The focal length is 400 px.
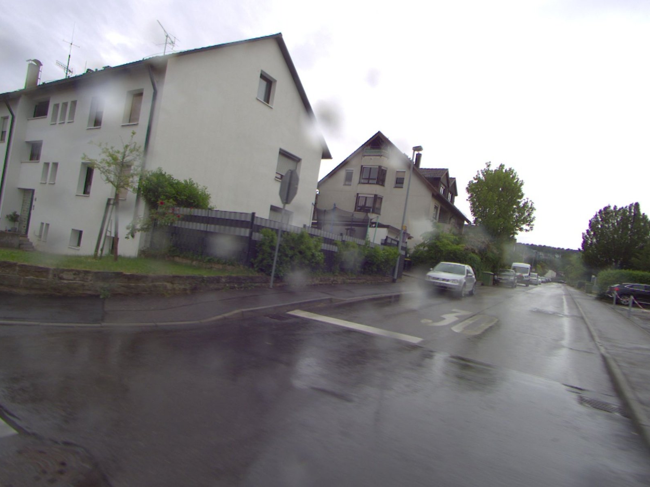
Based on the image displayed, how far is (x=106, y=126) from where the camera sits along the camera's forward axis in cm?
1564

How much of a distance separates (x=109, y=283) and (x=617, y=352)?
34.8 feet

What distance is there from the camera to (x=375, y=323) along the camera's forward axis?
8653 mm

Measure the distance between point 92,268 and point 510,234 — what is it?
4160 centimetres

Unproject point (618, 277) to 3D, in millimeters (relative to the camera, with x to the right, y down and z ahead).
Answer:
(21927, 2488, 30444)

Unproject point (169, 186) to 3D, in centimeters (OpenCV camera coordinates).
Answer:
(-518, -183, 1328)

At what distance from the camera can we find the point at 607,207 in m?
55.0

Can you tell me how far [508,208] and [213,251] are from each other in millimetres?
37685

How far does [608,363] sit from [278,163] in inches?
602

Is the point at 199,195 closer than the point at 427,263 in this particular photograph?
Yes

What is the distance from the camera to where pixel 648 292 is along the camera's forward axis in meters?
26.9

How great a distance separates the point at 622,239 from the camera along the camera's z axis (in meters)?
51.4

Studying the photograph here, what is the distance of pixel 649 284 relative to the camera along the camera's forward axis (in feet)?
97.0

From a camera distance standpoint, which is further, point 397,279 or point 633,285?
point 633,285

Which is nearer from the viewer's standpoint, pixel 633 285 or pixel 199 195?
pixel 199 195

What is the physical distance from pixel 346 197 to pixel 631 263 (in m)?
38.5

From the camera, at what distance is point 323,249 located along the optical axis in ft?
45.9

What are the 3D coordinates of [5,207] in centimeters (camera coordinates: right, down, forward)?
(-1561, -171, 1928)

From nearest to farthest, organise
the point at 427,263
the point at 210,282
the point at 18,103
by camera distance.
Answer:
the point at 210,282 < the point at 18,103 < the point at 427,263

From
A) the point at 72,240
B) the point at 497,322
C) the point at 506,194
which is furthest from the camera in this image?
the point at 506,194

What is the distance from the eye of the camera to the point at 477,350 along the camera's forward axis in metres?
7.34

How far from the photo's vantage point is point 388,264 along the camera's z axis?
59.9 ft

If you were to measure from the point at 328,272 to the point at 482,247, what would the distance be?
26686 millimetres
